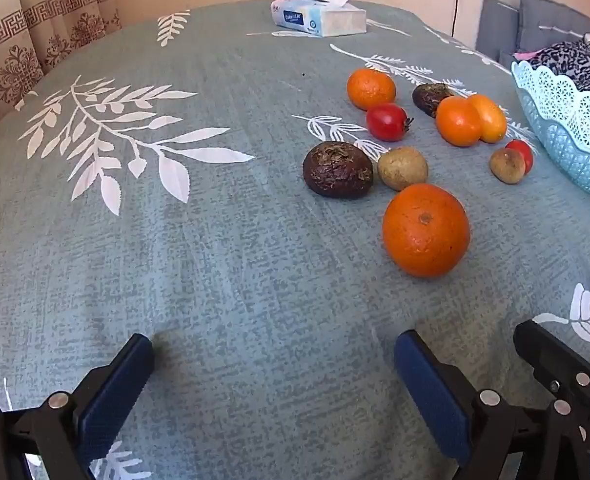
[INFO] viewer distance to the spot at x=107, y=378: 0.070 meters
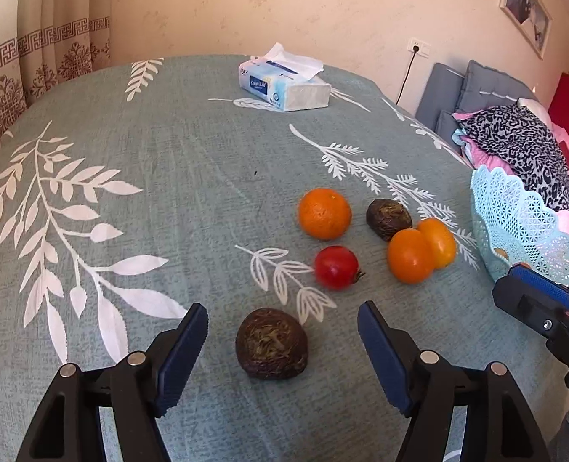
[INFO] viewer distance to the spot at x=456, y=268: 0.202 meters
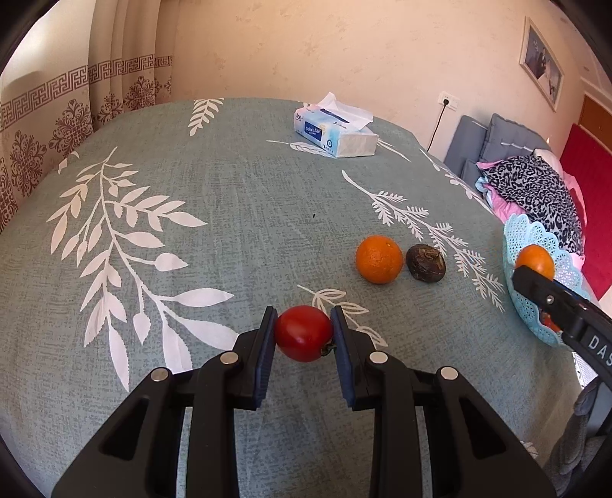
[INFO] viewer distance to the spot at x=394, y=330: 0.161 meters
